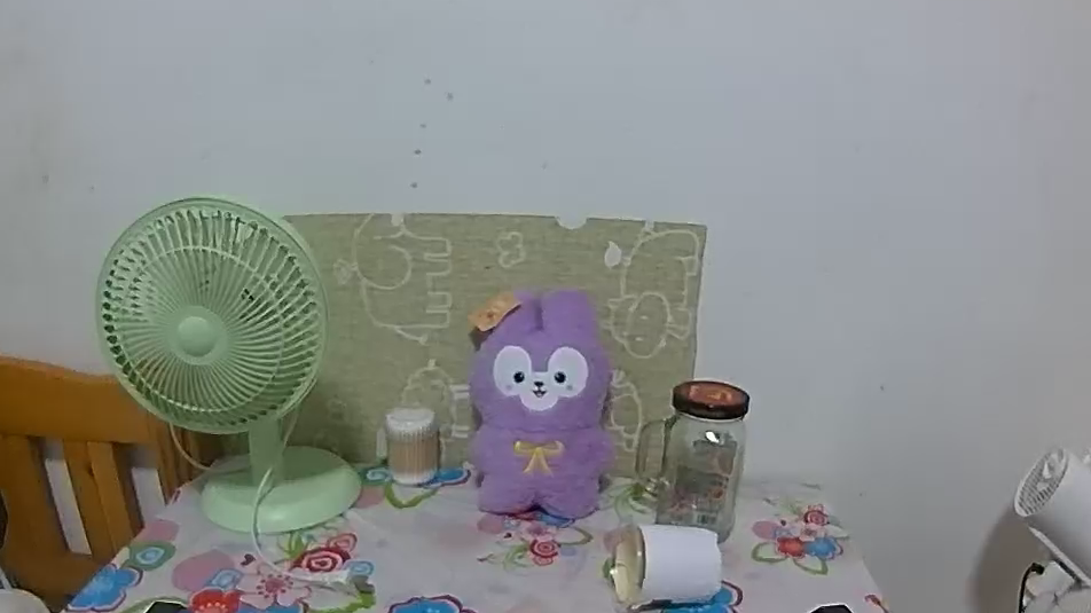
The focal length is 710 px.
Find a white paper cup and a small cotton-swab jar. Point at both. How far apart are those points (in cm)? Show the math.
White paper cup: pixel (664, 565), depth: about 52.3 cm
Small cotton-swab jar: pixel (413, 443), depth: about 75.0 cm
Gap in the image plane: about 23.4 cm
Depth gap = 75.0 - 52.3 = 22.7 cm
Distance = sqrt(gap in the image plane^2 + depth gap^2) = sqrt(23.4^2 + 22.7^2) = 32.6 cm
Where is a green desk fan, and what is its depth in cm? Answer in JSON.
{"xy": [230, 371], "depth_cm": 56.6}
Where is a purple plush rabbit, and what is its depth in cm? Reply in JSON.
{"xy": [538, 406], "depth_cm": 66.9}
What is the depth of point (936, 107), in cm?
60.6
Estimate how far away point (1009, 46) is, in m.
0.564
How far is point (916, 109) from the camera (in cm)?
61.1
